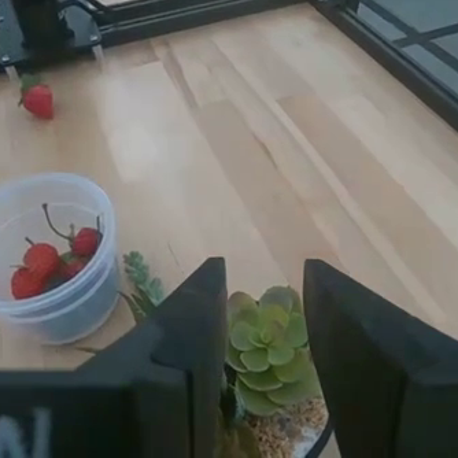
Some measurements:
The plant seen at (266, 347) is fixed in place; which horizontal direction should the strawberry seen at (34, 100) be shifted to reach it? right
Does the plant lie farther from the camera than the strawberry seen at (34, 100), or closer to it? closer
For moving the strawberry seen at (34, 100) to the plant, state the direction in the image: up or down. down
